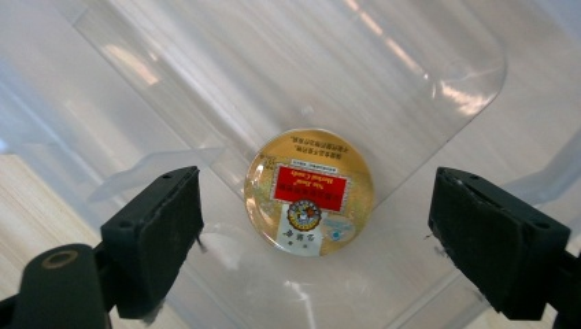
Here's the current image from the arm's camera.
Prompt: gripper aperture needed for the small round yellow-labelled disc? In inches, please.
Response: 2.6

